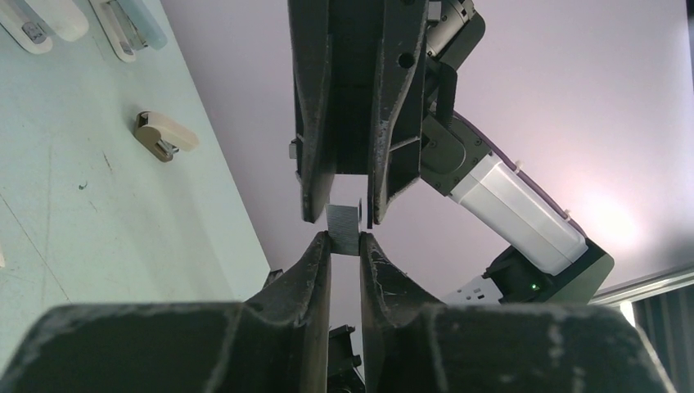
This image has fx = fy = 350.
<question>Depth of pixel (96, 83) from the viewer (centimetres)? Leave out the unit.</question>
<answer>35.6</answer>
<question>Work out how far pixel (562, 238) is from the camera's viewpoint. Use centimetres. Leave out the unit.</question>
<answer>36.3</answer>
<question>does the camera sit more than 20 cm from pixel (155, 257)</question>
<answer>Yes.</answer>
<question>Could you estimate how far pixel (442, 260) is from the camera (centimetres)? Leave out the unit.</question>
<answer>76.3</answer>
